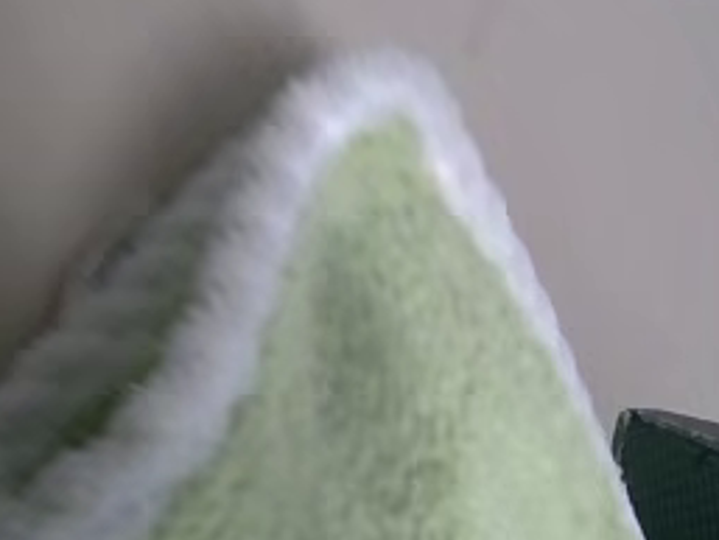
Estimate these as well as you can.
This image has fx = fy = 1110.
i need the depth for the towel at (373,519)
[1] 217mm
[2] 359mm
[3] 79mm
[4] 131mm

4

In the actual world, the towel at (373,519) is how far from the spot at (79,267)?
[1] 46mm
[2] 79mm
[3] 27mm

1

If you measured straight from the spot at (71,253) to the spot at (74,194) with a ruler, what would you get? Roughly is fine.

7mm

